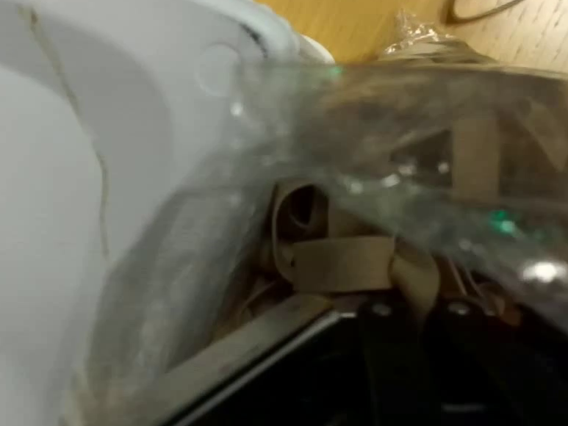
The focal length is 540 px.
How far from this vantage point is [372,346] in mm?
104

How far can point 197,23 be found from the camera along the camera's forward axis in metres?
0.147

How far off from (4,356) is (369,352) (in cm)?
13.3

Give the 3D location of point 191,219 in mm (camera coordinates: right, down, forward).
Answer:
(-27, 2, 156)

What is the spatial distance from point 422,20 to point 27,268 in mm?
232

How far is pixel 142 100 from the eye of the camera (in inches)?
6.07

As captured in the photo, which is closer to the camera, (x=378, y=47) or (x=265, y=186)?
(x=265, y=186)

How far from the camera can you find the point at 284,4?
0.985ft

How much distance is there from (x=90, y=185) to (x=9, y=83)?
37 mm

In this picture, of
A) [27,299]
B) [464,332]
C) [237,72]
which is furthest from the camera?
[27,299]

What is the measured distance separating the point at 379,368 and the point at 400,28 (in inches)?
9.48

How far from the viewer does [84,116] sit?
158 mm

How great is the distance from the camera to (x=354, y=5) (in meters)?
0.296

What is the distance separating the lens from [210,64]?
148 mm

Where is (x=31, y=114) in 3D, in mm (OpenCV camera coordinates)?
(-73, -29, 161)

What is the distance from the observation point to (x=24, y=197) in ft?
0.546

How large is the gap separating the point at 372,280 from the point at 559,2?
23.0 centimetres

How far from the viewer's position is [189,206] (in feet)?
0.515

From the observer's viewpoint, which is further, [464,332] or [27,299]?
[27,299]

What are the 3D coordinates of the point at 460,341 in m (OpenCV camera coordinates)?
(0.036, 0.026, 0.107)

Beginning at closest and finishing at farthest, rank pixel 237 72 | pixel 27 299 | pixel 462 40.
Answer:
pixel 237 72 < pixel 27 299 < pixel 462 40

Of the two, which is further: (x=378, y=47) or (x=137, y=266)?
(x=378, y=47)
